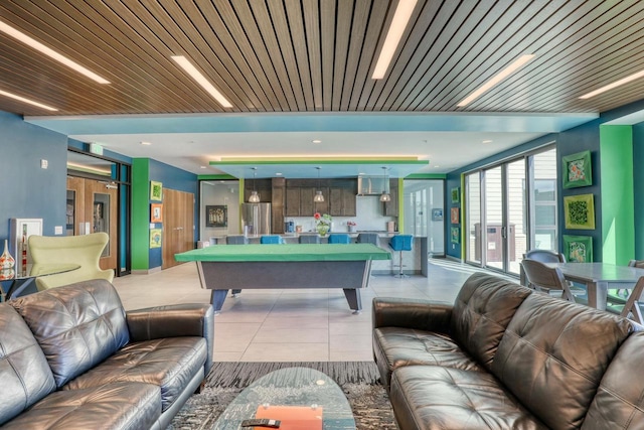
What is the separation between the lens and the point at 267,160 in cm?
798

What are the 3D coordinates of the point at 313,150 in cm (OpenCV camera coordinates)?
(-19, -141, 719)

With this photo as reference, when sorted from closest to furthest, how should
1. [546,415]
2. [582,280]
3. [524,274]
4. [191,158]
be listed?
[546,415] < [582,280] < [524,274] < [191,158]

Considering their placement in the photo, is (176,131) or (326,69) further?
(176,131)

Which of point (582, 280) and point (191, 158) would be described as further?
point (191, 158)

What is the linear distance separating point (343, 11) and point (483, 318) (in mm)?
2242

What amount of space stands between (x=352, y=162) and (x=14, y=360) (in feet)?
23.3

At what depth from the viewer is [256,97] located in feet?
12.6

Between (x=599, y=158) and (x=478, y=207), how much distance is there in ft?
13.6

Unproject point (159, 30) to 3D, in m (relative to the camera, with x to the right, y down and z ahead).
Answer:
(-1.21, -1.37, 2.45)

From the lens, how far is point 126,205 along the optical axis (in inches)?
294

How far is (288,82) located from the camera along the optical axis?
3.40m

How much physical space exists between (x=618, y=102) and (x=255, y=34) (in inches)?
174

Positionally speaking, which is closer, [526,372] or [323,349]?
[526,372]

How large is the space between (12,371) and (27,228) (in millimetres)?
3942

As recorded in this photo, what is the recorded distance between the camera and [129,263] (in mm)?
7625

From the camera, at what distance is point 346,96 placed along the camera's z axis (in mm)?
3803

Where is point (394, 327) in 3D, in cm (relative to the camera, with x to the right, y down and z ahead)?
(56, 86, 251)

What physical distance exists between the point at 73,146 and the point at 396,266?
6.67 metres

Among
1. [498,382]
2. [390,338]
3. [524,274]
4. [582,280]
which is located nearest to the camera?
[498,382]

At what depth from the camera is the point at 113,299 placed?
2.36 metres

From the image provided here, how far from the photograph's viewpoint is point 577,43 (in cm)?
267

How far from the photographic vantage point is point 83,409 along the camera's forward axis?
1.41m
